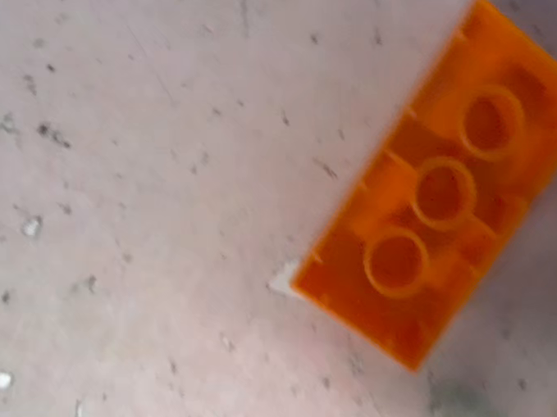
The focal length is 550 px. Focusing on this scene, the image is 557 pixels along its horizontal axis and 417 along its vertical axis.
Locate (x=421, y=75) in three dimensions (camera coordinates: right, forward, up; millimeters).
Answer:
(35, 130, 29)

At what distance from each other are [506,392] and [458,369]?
0.048ft

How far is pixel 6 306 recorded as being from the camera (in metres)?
0.148

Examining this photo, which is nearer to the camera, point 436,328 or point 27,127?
point 436,328

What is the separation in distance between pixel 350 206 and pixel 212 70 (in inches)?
1.86

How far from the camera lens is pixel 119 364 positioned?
0.146 meters

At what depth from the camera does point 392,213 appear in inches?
4.44

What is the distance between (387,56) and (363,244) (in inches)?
1.75

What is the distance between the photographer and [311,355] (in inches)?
5.48

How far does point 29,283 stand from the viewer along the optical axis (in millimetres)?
147

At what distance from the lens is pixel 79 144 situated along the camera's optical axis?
143mm

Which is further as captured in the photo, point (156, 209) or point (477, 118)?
point (156, 209)

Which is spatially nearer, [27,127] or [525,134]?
[525,134]

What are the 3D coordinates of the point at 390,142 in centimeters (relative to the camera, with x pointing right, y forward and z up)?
(2.3, 11.0, 1.2)

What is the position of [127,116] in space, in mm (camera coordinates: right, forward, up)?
(-32, 141, 19)

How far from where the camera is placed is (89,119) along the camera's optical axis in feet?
0.466

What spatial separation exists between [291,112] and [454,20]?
0.043 metres

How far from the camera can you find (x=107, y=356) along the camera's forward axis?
146 millimetres

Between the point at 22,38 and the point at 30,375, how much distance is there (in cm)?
7.4

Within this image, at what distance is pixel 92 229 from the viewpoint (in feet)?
0.473
